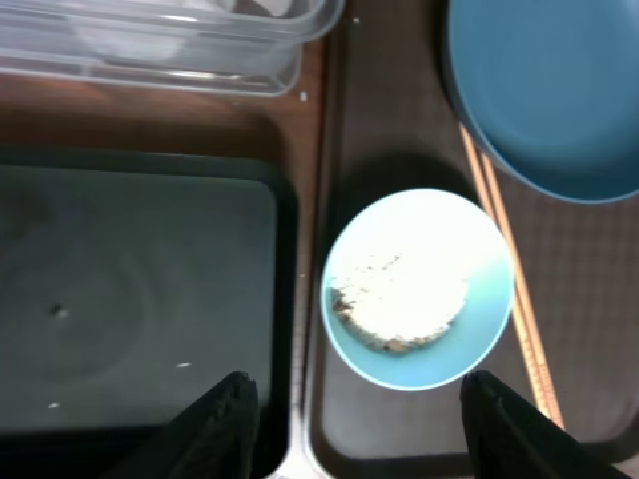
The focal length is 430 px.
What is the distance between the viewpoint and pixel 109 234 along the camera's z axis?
0.266 m

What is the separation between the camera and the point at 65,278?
265mm

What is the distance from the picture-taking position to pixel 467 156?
29.5 centimetres

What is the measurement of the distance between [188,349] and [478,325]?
0.611 ft

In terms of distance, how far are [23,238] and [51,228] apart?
0.62 inches

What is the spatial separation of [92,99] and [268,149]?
102 millimetres

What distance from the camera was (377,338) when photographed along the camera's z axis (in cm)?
28.2

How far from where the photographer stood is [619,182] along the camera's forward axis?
0.269 metres

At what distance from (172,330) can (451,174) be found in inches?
8.28

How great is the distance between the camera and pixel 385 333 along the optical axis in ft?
0.927

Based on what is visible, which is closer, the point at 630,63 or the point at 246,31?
the point at 246,31

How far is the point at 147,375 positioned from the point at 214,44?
203 millimetres

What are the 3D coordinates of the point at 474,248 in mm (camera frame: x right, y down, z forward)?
(100, 6, 271)

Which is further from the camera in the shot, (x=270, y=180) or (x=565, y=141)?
(x=565, y=141)

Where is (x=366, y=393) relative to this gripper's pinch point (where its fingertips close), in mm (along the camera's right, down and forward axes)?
(26, 73, 205)

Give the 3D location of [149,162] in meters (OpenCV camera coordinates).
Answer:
(-0.099, -0.045, 0.262)

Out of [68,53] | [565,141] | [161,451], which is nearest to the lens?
[161,451]

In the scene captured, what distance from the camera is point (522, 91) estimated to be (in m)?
0.297

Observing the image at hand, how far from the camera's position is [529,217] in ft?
1.010

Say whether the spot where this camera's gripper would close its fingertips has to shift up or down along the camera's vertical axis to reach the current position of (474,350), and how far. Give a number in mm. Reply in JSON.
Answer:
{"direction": "down", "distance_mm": 36}

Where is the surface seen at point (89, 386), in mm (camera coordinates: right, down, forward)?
(-138, 89, 272)

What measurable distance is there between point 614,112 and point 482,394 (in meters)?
0.315

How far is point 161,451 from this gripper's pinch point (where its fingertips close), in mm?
44

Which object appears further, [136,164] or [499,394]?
[136,164]

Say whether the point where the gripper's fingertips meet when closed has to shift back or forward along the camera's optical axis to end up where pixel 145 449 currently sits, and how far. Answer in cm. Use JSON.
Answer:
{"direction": "back", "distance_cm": 3.1}

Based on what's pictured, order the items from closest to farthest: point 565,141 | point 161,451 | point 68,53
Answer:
point 161,451, point 68,53, point 565,141

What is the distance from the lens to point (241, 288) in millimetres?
280
